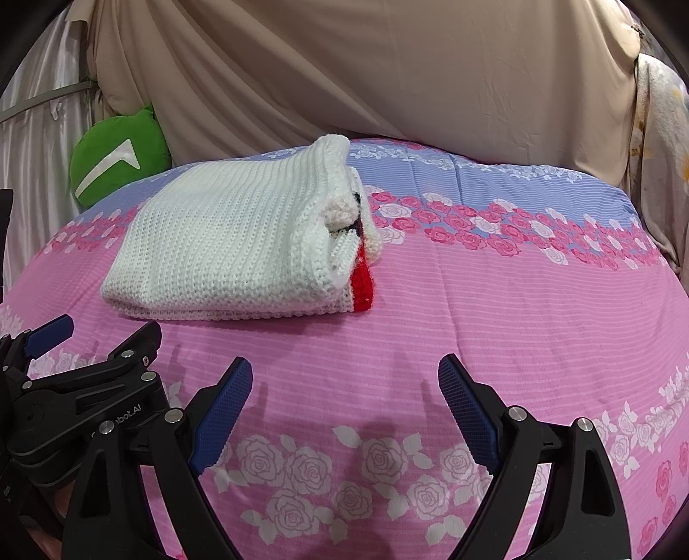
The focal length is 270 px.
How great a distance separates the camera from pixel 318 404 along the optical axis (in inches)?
5.22

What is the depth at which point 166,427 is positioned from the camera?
0.190 ft

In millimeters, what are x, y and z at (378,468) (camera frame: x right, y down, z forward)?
(16, 87, 106)

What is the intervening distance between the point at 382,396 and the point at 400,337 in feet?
0.138

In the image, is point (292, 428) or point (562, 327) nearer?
point (292, 428)

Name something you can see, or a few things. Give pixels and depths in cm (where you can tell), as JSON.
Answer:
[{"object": "bedspread", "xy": [516, 301], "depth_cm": 18.2}, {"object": "flowered cloth", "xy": [659, 150]}]

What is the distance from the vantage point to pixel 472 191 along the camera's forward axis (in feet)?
1.089

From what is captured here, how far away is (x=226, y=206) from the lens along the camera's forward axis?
0.186m

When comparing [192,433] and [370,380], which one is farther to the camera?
[370,380]

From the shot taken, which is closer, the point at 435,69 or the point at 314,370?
the point at 314,370

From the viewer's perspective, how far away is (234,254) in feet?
0.516

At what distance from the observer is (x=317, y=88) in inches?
16.13

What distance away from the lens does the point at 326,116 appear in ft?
1.583

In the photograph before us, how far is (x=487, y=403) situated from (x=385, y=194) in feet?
0.970

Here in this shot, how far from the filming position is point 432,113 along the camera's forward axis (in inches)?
16.40

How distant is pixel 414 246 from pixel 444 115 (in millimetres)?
372

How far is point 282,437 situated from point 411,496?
2.80 inches

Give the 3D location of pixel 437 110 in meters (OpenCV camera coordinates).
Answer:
(0.178, -0.346, 0.408)
